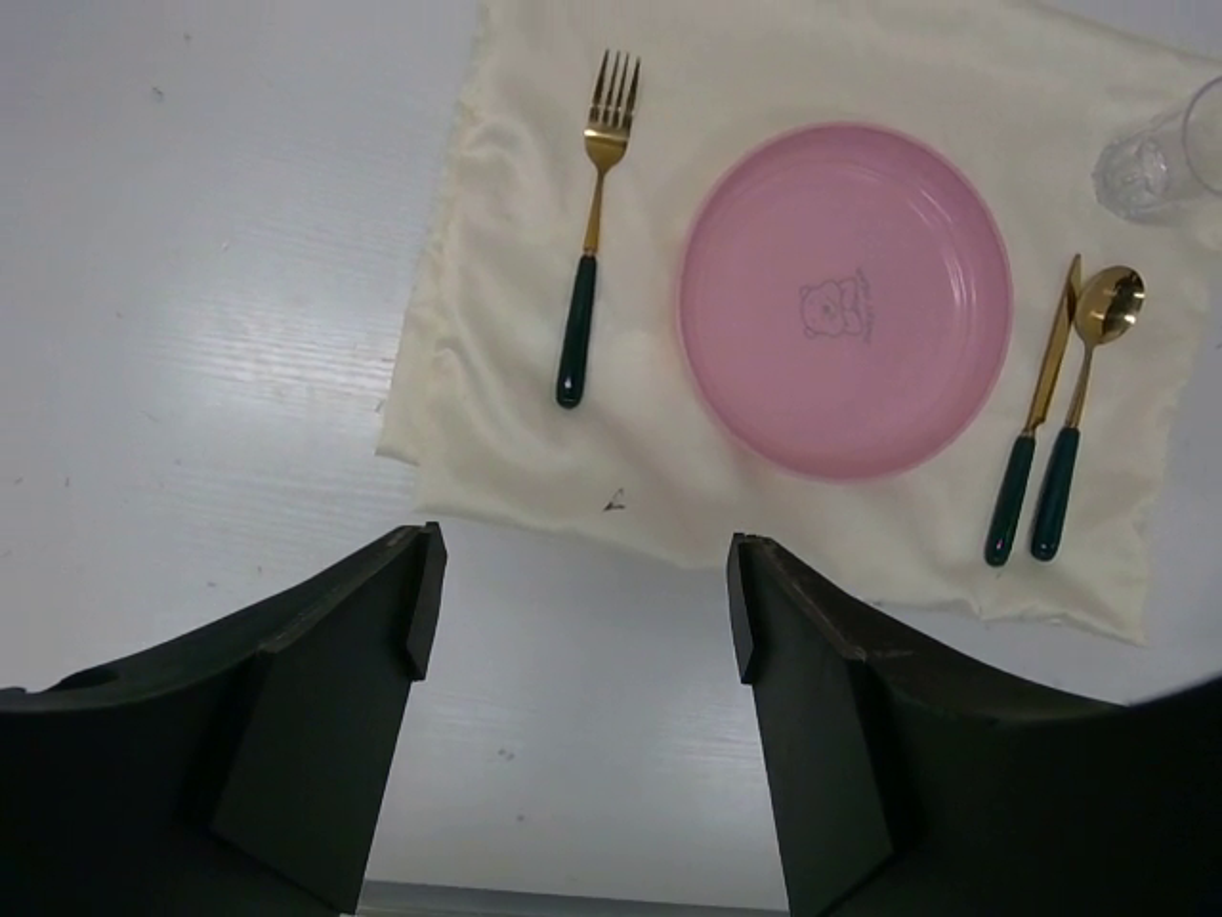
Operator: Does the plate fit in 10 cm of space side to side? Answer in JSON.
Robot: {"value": false}
